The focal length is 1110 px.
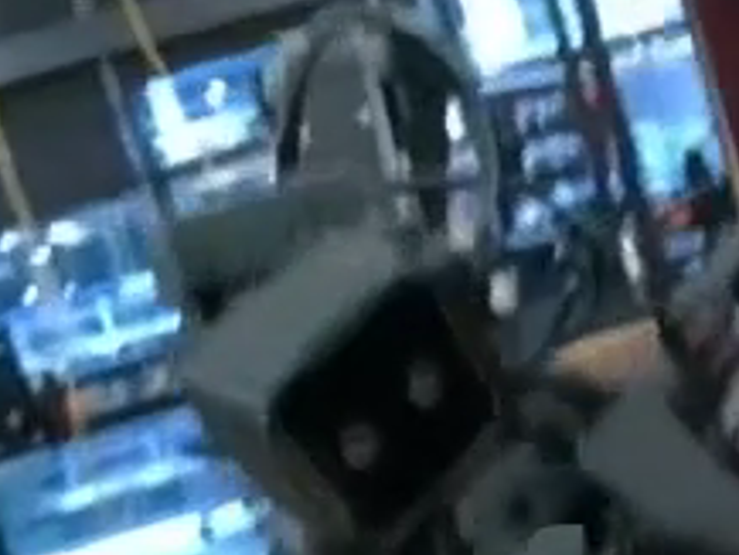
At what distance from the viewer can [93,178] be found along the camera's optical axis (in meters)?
4.29

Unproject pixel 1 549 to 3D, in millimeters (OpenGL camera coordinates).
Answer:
(-1302, -1004, -4316)

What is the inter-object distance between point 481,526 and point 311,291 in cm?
5.8

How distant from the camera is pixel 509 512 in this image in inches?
8.63

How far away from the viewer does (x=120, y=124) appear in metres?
4.28

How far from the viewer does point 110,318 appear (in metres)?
4.26

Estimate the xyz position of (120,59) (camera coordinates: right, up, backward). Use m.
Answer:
(-0.842, 0.761, -4.308)

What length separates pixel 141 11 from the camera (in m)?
4.31

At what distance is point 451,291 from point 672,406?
5.0 cm

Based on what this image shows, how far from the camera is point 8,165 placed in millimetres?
4352

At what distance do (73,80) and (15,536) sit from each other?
5.454ft

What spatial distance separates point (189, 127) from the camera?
428.2cm

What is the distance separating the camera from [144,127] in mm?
4262

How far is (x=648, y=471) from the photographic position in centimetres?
19.6

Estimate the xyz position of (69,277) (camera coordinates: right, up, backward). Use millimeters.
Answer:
(-1030, -15, -4288)
